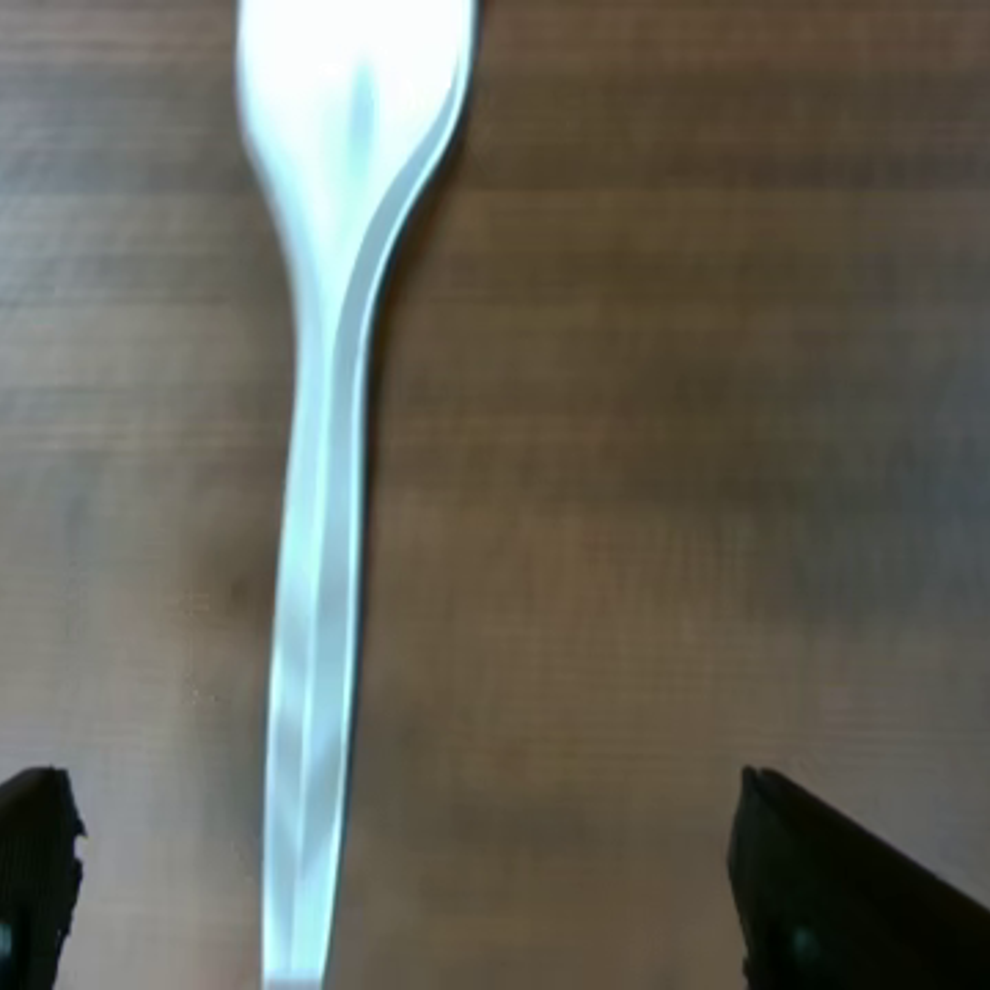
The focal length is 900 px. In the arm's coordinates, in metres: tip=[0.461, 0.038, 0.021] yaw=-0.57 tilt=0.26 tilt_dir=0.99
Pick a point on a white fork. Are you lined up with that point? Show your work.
White fork: pixel (347, 64)
Spot straight below the gripper: (400, 694)
Offset right in the picture ≈ -0.007 m
Offset up in the picture ≈ 0.081 m
Picture right, in the arm's axes = (cos(yaw), sin(yaw)) = (cos(-0.57), sin(-0.57)) = (0.842, -0.540)
Picture up, in the arm's axes = (-sin(yaw), cos(yaw)) = (0.540, 0.842)
Move = offset right * picture right + offset up * picture up = -0.007 * (0.842, -0.540) + 0.081 * (0.540, 0.842) = (0.038, 0.072) m
Goal = tip + move = (0.461, 0.038) + (0.038, 0.072) = (0.499, 0.110) m
Length of the move = sqrt(0.038^2 + 0.072^2) = 0.081 m
Lined up (within 0.02 m)? 0.081 >= 0.02, so no
